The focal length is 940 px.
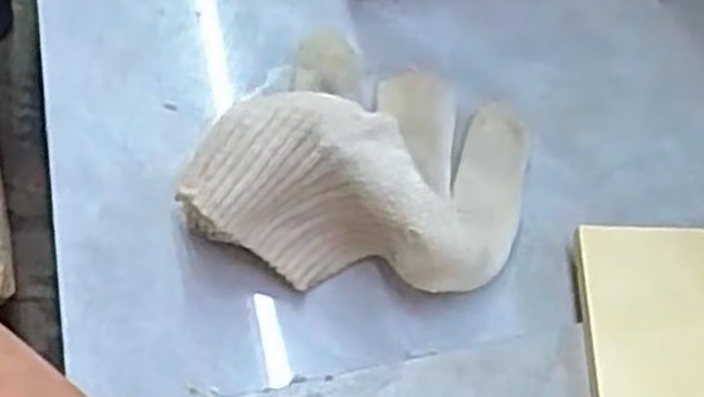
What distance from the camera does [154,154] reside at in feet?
1.171

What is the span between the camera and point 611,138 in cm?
38.3

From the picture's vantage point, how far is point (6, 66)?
1.251 metres

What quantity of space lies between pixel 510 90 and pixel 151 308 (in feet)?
0.552

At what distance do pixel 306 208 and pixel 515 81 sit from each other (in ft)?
0.390

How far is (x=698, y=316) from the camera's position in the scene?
31.9 centimetres

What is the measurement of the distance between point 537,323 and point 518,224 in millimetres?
40

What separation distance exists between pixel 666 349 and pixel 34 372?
203 millimetres

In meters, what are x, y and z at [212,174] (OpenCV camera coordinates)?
(-0.047, -0.008, 0.316)

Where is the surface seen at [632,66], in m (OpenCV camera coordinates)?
(0.118, -0.055, 0.408)

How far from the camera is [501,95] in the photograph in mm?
384

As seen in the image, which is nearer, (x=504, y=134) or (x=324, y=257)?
(x=324, y=257)

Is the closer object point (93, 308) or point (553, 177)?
point (93, 308)

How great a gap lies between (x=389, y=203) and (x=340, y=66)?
92 mm

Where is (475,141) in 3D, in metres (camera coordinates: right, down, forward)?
(0.047, -0.022, 0.370)

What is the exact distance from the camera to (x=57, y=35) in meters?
0.380

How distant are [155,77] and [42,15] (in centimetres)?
5.5

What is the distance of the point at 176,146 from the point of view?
1.180ft

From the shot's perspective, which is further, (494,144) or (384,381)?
(494,144)

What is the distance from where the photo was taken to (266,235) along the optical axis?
324 millimetres

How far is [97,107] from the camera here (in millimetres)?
364
